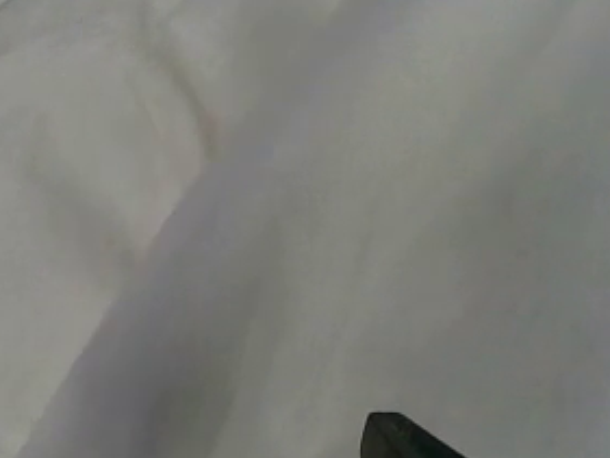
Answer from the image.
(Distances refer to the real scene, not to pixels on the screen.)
The straight-line distance between point <40, 5> and point <259, 83> is 6 cm.
Point <259, 83> is at a depth of 23 cm.
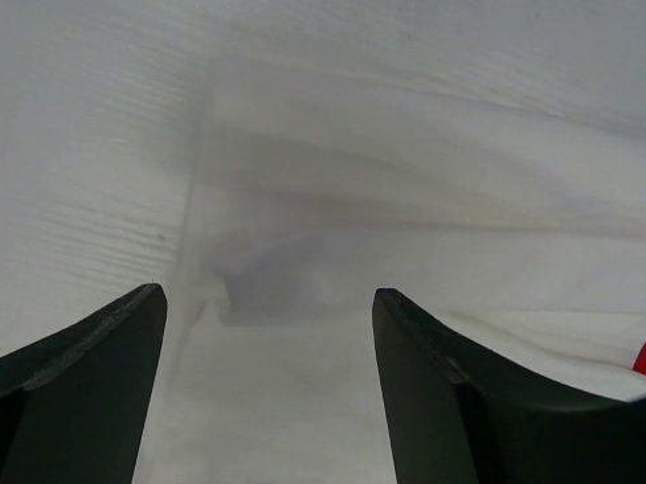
The straight-line distance between point <114, 249> and point <73, 452> is 13 cm.
Point <92, 37> is at a depth of 17 cm.
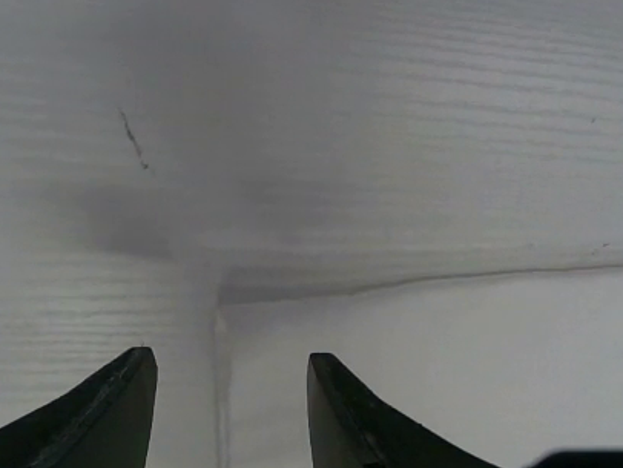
The straight-line distance between point <315, 433> and point <217, 367> is 6 cm.
Point <488, 309> is at a depth of 20 cm.
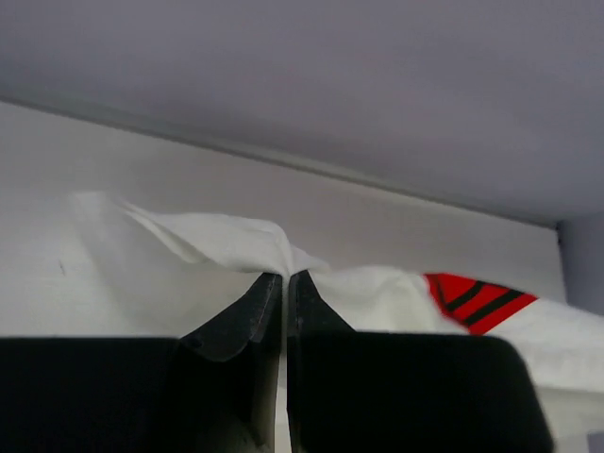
The straight-line distance between point <41, 122> and point <54, 168> is 6 cm.
Point <41, 122> is at a depth of 43 cm.
